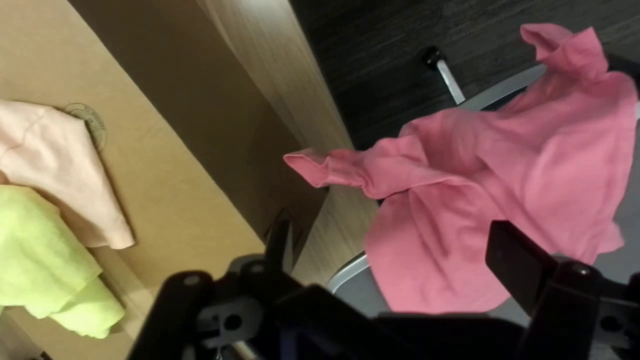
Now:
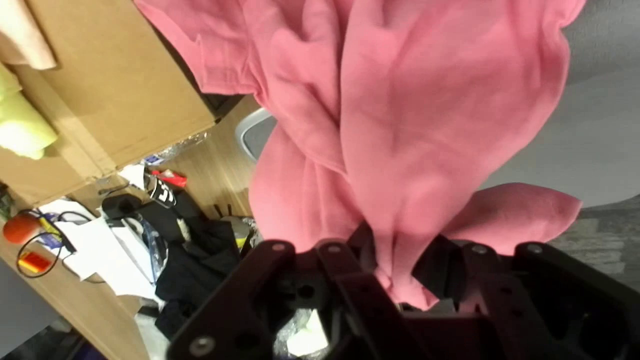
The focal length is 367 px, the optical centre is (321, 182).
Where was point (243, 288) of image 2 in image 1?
on the gripper
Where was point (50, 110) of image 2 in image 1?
[120, 286]
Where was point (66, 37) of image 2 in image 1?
[146, 216]
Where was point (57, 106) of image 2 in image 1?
[128, 280]
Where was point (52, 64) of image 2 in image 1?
[130, 242]
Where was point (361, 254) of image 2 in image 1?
on the gripper
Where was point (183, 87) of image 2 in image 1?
[255, 246]
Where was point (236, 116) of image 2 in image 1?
hidden
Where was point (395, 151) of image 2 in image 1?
hidden
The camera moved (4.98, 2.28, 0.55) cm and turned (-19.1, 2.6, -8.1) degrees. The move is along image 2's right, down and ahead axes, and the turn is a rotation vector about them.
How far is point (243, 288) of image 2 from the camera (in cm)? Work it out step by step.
Match in image 1: it moves with the camera, so can't triangulate
Estimated depth ~ 10.2 cm
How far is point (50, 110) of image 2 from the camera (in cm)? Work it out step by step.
Match in image 1: (120, 286)
Lens distortion: small
Corrected for the turn = (120, 286) rotated by (19.1, -2.6, 8.1) degrees = (99, 132)
Shift in x = 99 - 50 = 49 px
Pixels from centre = 99 - 321 = -222 px
Depth = (focal length * move right - pixels from centre * move ahead) / shift = (367 * 4.98 - (-222) * 0.55) / 49 = (1827.66 - (-122.1)) / 49 = 1949.76 / 49 = 39.8 cm
